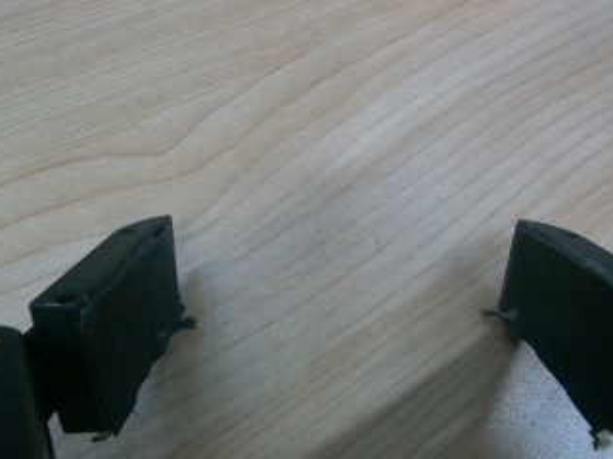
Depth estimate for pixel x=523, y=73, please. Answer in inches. Around 5.4 in.
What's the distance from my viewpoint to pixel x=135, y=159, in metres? Around 0.121 m.
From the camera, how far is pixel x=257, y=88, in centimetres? Around 13.4 cm.
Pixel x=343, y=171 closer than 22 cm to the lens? Yes.
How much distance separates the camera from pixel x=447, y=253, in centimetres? Around 10.8 cm.
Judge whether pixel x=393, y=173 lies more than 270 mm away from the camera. No.
